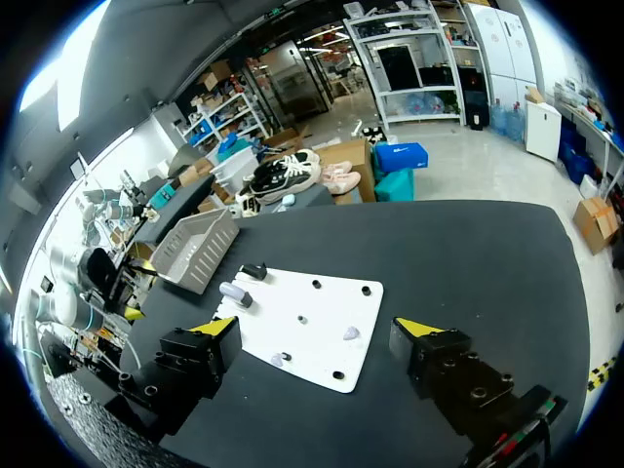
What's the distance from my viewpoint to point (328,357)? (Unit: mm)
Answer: Around 237 millimeters.
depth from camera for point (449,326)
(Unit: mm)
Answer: Around 203 millimeters.
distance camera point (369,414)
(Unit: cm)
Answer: Around 17.3 centimeters.
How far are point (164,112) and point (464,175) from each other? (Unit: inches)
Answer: Around 233.2 inches.
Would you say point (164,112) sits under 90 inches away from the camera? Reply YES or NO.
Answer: NO.
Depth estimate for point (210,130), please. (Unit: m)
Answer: Around 3.384 meters.
